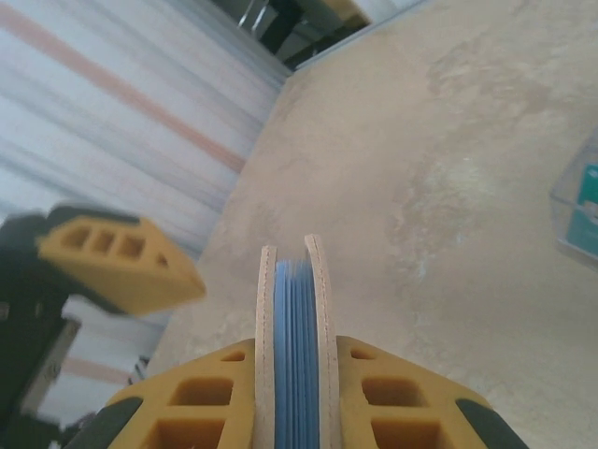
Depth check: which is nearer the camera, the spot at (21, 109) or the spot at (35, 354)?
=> The spot at (35, 354)
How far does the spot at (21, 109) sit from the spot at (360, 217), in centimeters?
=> Approx. 63 centimeters
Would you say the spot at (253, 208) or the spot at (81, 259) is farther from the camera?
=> The spot at (253, 208)
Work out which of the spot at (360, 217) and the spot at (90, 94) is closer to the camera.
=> The spot at (360, 217)
